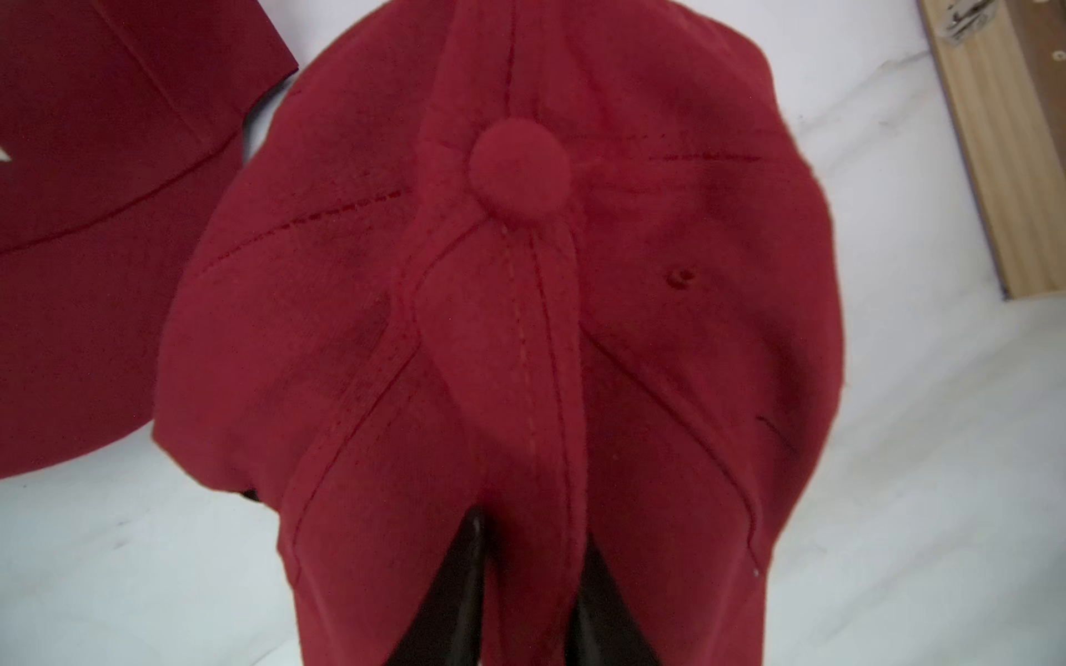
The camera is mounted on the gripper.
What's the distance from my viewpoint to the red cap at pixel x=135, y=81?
Estimated at 13.8 centimeters.
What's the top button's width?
Roughly 1.9 centimeters.
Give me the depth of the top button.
I'd estimate 7.3 centimeters.
